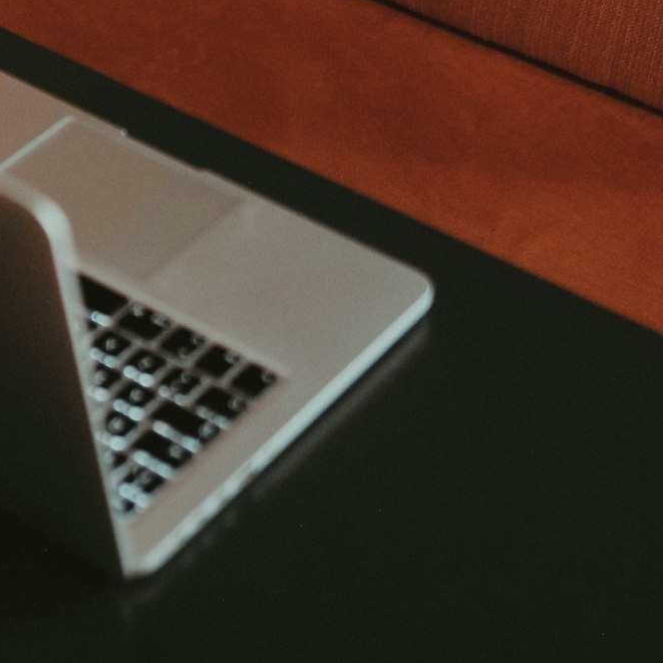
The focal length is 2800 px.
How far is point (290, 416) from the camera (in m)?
1.42
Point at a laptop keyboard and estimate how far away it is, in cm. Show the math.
Location: (159, 392)
Edges: (126, 296), (178, 470)
Apparent span = sqrt((178 - 126)^2 + (470 - 296)^2) = 182 px
Real span: about 9.4 cm
Distance = focal length * real span / apparent span = 2800 * 9.4 / 182 = 144.6 cm
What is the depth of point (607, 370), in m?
1.47
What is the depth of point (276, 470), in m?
1.41
